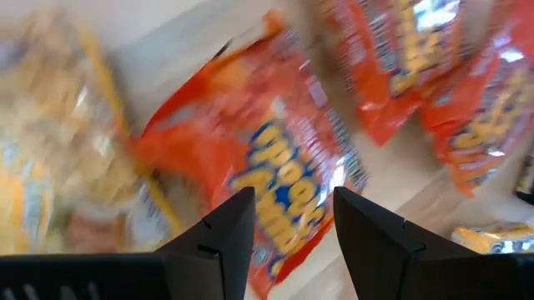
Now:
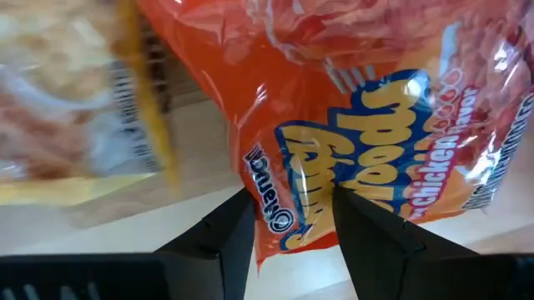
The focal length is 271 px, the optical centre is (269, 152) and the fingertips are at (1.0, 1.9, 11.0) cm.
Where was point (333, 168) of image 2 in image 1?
[278, 199]
